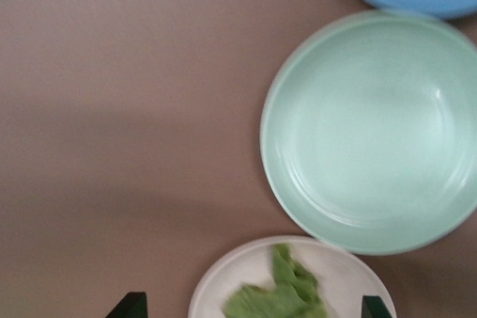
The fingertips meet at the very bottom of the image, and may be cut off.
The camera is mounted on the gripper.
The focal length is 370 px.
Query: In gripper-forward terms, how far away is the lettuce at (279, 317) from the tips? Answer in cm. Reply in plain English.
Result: Along the tool axis, the lettuce at (279, 317) sits beyond the tool tip by 17.4 cm.
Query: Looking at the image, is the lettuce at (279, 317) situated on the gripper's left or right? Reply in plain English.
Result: To line up with the lettuce at (279, 317), the gripper must shift right.
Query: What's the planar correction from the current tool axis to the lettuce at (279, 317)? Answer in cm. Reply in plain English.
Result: The alignment correction needed for the lettuce at (279, 317) in the gripper's frame is 1.1 cm to the right and 8.9 cm down.
